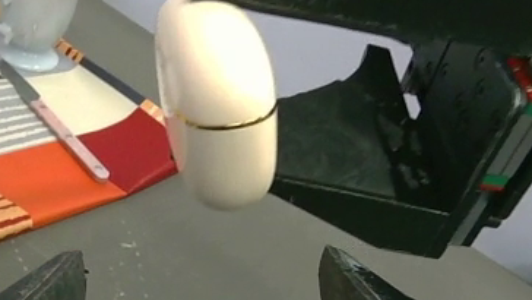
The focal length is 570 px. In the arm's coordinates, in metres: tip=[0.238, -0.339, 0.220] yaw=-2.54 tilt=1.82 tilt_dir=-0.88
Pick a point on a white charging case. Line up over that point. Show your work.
White charging case: at (212, 59)
Spot straight below the gripper: (199, 264)
Offset right in the picture ≈ -0.016 m, after correcting for the viewing angle (in raw pixels, the point is right of the landing spot)
Offset up in the picture ≈ -0.001 m
Picture right, in the arm's axes = (cos(yaw), sin(yaw)) = (cos(-2.54), sin(-2.54)) = (-0.824, -0.566)
Picture up, in the arm's axes = (-sin(yaw), cos(yaw)) = (0.566, -0.824)
Move = offset right × picture right + offset up × picture up = -0.016 × (-0.824, -0.566) + (-0.001) × (0.566, -0.824) = (0.013, 0.010) m
Target = tip + move = (0.238, -0.339) + (0.013, 0.010) = (0.251, -0.329) m
Length of the move = √(0.013² + 0.010²) = 0.016 m
Lined up before moving (within 0.02 m)? 0.016 < 0.02, so yes
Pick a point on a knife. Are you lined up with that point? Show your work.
Knife: at (24, 88)
Spot straight below the gripper: (199, 264)
Offset right in the picture ≈ -0.123 m
Offset up in the picture ≈ 0.393 m
Picture right, in the arm's axes = (cos(yaw), sin(yaw)) = (cos(-2.54), sin(-2.54)) = (-0.824, -0.566)
Picture up, in the arm's axes = (-sin(yaw), cos(yaw)) = (0.566, -0.824)
Move = offset right × picture right + offset up × picture up = -0.123 × (-0.824, -0.566) + 0.393 × (0.566, -0.824) = (0.324, -0.254) m
Target = tip + move = (0.238, -0.339) + (0.324, -0.254) = (0.562, -0.593) m
Length of the move = √(0.324² + (-0.254)²) = 0.412 m
Lined up (within 0.02 m)? 0.412 ≥ 0.02, so no
